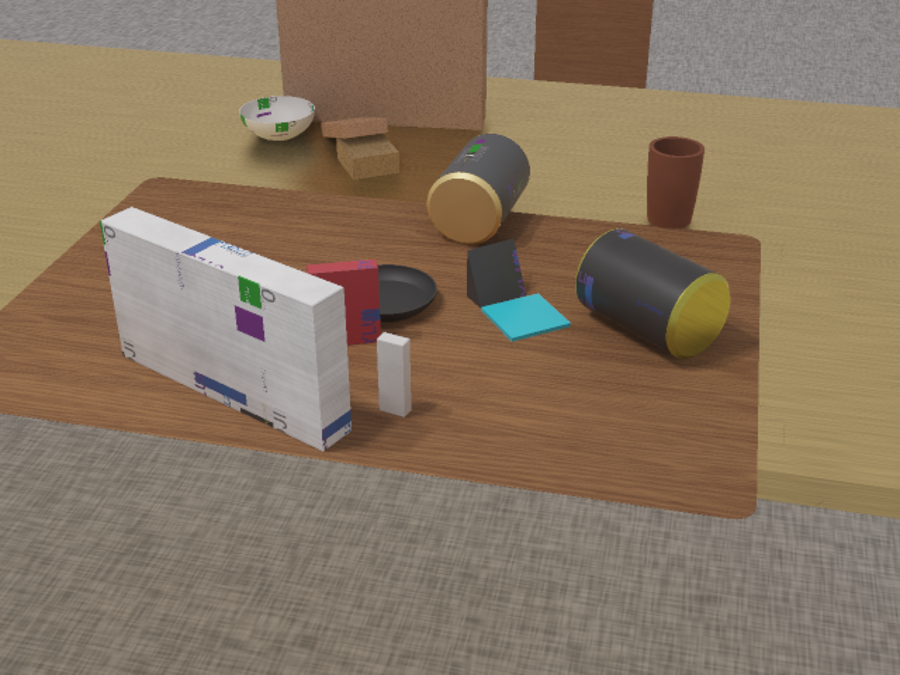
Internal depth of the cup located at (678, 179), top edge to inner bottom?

About 3 inches

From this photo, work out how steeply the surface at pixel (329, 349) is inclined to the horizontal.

About 90°

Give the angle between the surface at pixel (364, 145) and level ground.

About 0°

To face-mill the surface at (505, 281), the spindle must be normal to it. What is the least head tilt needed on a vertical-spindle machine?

About 62°

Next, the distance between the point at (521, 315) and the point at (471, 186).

About 6 inches

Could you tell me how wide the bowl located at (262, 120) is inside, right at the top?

About 3 inches

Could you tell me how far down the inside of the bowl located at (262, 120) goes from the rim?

About 1 inch

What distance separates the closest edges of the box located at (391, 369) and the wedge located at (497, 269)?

About 6 inches

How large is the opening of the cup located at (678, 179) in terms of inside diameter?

About 2 inches

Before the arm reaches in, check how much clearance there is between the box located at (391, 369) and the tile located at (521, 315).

About 5 inches

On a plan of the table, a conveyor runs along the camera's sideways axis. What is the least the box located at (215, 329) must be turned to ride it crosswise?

About 54°

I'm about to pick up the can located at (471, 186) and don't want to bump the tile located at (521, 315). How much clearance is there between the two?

About 4 inches

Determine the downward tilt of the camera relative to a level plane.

About 32°

